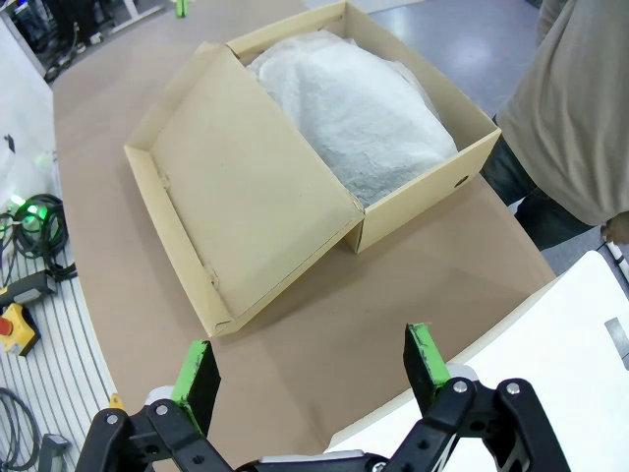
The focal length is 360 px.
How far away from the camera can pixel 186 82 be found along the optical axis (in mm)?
461

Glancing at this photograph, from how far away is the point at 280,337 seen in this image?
0.416m

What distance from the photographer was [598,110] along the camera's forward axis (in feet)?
1.196

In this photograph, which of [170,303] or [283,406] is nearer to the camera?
[283,406]

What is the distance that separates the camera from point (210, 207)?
44.3 cm

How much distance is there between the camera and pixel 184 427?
3.36 inches

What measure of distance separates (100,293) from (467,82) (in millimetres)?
2044

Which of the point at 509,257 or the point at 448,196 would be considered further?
the point at 448,196

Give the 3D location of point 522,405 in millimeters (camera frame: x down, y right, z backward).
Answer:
(46, 58, -81)

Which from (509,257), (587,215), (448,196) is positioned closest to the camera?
(509,257)

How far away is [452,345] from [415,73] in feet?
1.213

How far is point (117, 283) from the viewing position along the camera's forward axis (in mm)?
450

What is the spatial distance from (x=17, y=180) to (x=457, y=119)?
2.820 feet

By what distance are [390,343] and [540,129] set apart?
0.438 meters

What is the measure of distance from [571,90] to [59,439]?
1.033 meters

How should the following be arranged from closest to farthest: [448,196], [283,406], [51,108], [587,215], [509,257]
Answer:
[283,406] < [509,257] < [448,196] < [587,215] < [51,108]

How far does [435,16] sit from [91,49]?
2.593 metres

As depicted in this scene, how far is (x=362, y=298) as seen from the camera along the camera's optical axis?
1.404ft

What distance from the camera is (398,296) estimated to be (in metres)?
0.426

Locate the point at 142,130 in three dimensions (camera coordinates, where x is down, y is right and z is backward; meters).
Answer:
(-0.174, -0.267, -0.488)

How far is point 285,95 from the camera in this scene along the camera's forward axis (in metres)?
0.458

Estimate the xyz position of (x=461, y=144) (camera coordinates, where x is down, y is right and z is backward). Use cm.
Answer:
(-13.7, 20.3, -45.5)

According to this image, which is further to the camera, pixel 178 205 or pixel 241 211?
pixel 178 205
